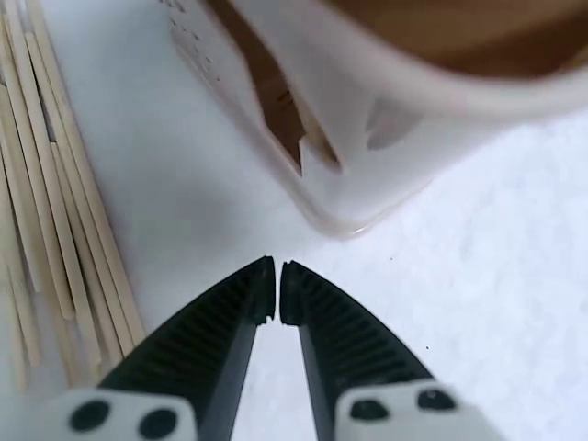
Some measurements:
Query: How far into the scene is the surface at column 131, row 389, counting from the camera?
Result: around 3.2 in
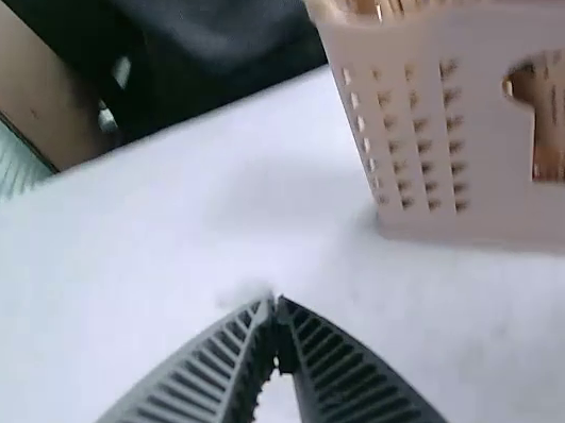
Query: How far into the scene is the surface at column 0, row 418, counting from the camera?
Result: around 12.3 in
